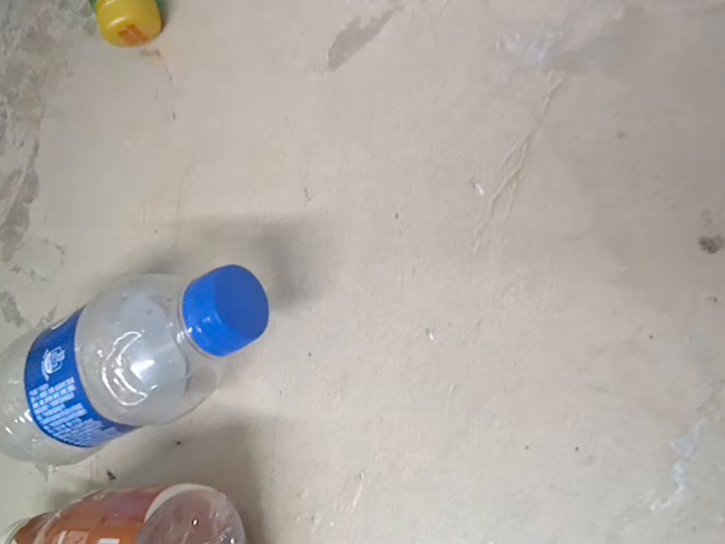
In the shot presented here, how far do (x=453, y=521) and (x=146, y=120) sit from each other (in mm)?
242

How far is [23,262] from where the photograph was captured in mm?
406

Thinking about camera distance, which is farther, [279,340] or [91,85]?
[91,85]

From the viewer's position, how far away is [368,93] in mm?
270

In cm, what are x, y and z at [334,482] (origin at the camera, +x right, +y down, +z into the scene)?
(-1.1, 7.7, 26.3)

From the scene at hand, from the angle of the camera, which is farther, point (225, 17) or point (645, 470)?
point (225, 17)

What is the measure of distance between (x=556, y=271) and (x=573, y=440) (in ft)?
0.168

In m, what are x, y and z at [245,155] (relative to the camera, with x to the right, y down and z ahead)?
(-0.054, -0.050, 0.307)

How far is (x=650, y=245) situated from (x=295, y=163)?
148mm

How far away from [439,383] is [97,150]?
0.241 metres

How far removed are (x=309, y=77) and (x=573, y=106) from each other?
0.117 metres

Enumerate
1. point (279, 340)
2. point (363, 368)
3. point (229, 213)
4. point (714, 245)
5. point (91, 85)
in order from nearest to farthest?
point (714, 245) → point (363, 368) → point (279, 340) → point (229, 213) → point (91, 85)

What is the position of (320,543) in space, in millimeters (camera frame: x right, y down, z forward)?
(-17, 100, 265)

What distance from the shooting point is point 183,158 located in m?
0.331

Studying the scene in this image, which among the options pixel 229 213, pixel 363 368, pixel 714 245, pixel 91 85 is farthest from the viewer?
pixel 91 85

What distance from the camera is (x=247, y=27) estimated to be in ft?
1.028

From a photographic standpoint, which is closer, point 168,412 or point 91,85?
point 168,412

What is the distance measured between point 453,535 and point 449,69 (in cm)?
15.7

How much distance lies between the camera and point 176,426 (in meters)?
0.318

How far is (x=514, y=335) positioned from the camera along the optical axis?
22.7cm

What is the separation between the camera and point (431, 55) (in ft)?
0.835

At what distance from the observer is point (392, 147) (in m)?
0.261

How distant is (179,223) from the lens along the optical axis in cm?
32.9
